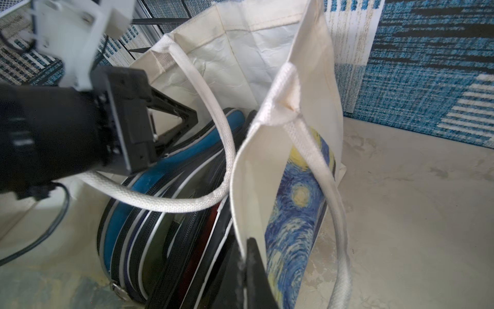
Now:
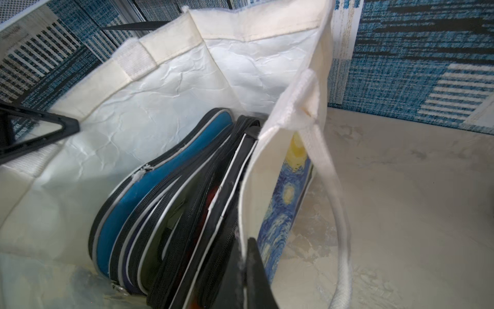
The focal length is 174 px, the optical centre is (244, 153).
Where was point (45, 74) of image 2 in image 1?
[45, 66]
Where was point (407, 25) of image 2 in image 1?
[433, 29]
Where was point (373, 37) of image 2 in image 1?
[392, 42]
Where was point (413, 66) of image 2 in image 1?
[436, 75]
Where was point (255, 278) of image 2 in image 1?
on the gripper
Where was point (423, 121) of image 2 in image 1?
[442, 136]
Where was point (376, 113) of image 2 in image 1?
[390, 124]
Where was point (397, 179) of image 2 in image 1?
[414, 198]
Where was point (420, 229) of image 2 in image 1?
[441, 258]
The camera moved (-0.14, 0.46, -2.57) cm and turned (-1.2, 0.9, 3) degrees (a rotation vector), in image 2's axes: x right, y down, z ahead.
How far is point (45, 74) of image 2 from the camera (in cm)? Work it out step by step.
Same point in image 1: (45, 66)
Lens distortion: small, but non-square pixels can throw off triangulation
Depth ~ 45.0 cm
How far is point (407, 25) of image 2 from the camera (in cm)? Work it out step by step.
Same point in image 1: (433, 29)
Lens distortion: small, but non-square pixels can throw off triangulation
Depth ~ 27.0 cm
